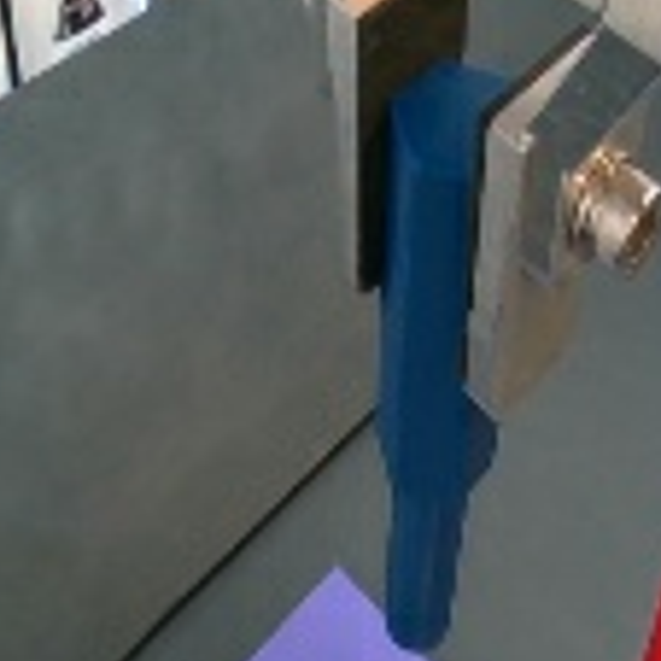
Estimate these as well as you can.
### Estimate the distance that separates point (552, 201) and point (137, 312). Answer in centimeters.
about 39.4 centimeters

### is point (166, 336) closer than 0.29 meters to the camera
no

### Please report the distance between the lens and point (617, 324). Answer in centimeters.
about 59.7 centimeters

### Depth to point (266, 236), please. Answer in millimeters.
about 526 millimeters

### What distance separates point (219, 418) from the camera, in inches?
about 19.7 inches

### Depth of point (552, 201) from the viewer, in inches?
about 4.4 inches

